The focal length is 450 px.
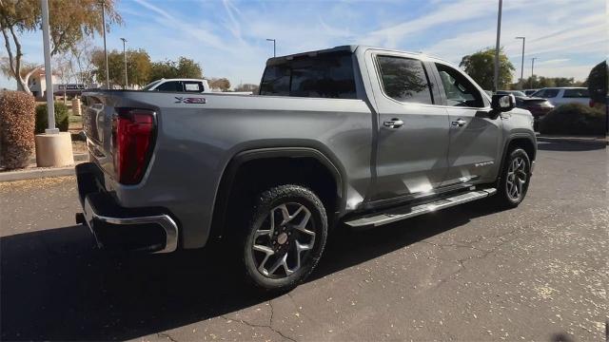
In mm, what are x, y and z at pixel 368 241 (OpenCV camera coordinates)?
(657, 725, 4613)

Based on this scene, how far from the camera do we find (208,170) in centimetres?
287

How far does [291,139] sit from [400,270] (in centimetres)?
156

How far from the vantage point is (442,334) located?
2.87m

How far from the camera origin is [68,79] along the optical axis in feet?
202

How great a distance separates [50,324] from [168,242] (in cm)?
98

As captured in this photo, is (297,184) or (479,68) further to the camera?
(479,68)

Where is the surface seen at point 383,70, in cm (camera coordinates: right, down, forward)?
(72, -91, 409)

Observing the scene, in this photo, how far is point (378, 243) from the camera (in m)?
4.55

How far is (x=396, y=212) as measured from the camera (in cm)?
407

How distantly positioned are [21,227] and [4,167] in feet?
11.5

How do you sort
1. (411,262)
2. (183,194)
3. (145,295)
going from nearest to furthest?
(183,194) → (145,295) → (411,262)

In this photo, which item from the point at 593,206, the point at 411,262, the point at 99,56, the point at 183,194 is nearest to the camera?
the point at 183,194

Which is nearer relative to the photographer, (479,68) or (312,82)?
(312,82)

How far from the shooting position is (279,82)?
4770 mm

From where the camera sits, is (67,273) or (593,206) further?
(593,206)

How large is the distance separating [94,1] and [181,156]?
72.8ft

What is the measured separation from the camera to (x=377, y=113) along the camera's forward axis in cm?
379

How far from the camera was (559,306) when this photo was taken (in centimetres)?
325

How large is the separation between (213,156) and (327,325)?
134cm

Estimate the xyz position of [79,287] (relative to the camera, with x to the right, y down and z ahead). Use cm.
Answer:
(-172, 89, 344)

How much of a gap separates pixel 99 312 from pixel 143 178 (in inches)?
42.6

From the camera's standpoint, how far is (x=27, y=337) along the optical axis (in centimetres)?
278
